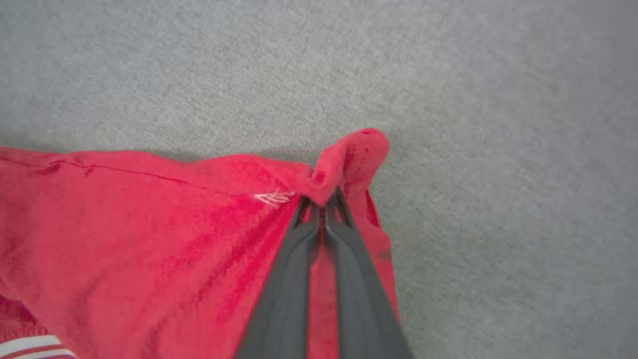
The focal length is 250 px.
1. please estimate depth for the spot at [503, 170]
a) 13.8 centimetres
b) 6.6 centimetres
a
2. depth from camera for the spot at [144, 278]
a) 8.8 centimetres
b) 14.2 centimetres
b
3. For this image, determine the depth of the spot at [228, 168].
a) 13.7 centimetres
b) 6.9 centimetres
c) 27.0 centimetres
a
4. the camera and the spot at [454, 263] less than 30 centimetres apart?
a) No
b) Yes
b
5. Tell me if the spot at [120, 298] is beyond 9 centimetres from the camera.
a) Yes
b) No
a
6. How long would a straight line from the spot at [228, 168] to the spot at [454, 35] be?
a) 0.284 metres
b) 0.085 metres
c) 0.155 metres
c
